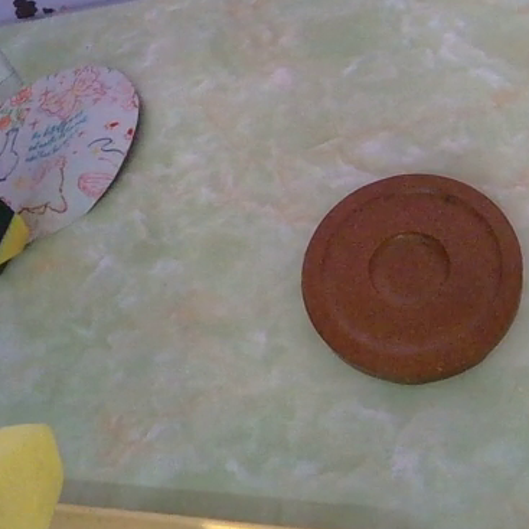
Question: Please find the distance between the pink cartoon coaster at (52, 146) and the gripper's fingertips.
A) 0.608 m
B) 0.250 m
C) 0.390 m
Answer: C

Question: How far do the arm's fingertips sit from the brown coaster at (414, 261)?
A) 0.123 m
B) 0.194 m
Answer: B

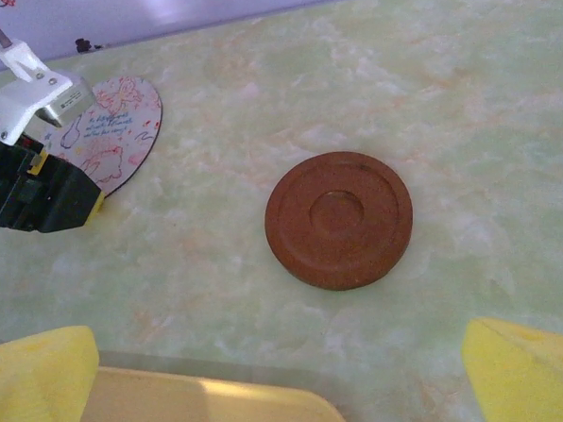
Question: Please find the distance between the pink cartoon coaster at (110, 139) and the gripper's fingertips.
A) 0.233 m
B) 0.372 m
Answer: B

Question: How far do the arm's fingertips sit from the brown coaster at (339, 210)?
A) 0.192 m
B) 0.089 m
Answer: A

